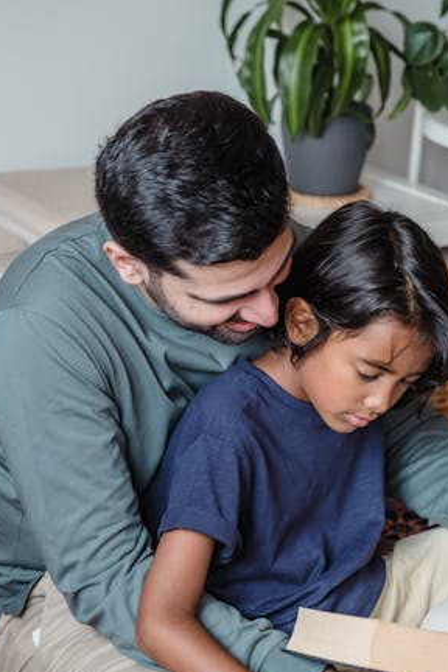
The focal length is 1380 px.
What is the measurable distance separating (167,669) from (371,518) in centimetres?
29

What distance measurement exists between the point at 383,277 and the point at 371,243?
0.16ft

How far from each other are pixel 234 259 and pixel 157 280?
3.8 inches

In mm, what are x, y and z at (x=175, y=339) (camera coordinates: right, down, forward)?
(-51, 4, 1454)

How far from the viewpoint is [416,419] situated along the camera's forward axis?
163cm

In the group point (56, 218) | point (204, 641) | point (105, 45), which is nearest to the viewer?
point (204, 641)

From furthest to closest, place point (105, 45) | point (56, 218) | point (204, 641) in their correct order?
point (105, 45) > point (56, 218) > point (204, 641)

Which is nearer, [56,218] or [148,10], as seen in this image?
[56,218]

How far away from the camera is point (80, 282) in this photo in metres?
1.42

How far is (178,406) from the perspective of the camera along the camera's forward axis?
1.47 metres

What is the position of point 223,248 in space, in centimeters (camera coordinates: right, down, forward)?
(0, -8, 127)

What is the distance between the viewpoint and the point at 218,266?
128 centimetres

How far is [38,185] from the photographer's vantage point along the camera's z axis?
7.13ft

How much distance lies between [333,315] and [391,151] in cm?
145

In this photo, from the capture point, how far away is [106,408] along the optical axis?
1373mm

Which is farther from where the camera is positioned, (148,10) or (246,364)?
(148,10)

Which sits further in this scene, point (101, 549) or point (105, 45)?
point (105, 45)

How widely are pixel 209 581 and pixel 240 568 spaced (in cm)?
3

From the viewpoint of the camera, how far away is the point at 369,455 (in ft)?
4.94

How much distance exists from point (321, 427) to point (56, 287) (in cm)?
31

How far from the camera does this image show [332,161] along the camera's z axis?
85.6 inches

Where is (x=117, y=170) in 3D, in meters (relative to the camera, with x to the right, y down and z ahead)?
(-0.10, -0.15, 1.30)

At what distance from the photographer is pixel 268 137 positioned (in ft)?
4.26
